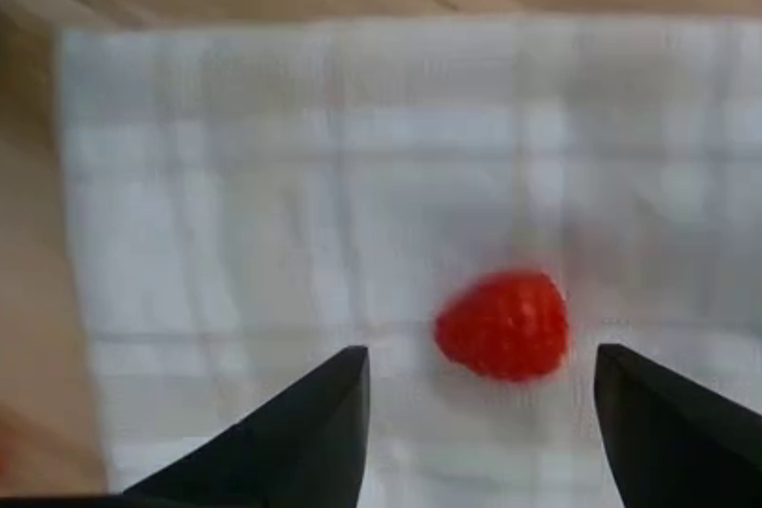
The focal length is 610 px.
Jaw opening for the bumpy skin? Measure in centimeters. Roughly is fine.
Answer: 3 centimetres
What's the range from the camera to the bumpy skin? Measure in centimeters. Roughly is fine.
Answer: 12 centimetres
